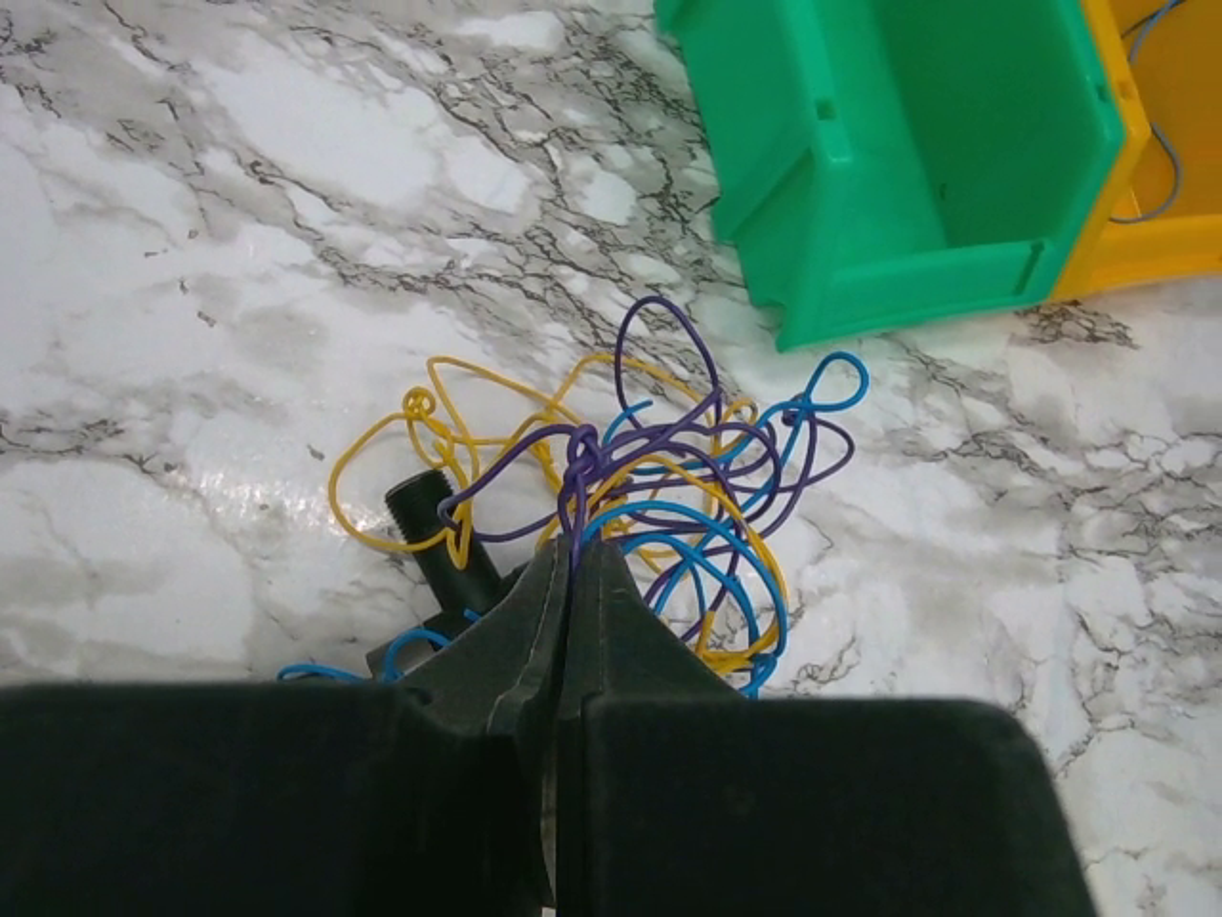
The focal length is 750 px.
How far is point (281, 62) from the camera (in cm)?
25.3
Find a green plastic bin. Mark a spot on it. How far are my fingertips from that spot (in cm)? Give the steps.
Where the fingertips would meet: at (584, 562), depth ≈ 14.9 cm
Green plastic bin: at (913, 151), depth ≈ 32.2 cm
Ahead = object depth - fingertip depth = 32.2 - 14.9 = 17.3 cm
Right of the fingertips ≈ 13.5 cm
Down from the fingertips ≈ -15.6 cm
Straight-line distance = sqrt(ahead^2 + right^2 + down^2) = sqrt(17.3^2 + 13.5^2 + (-15.6)^2) = 26.9 cm
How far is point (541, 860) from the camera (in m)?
0.07
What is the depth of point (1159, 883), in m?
0.29
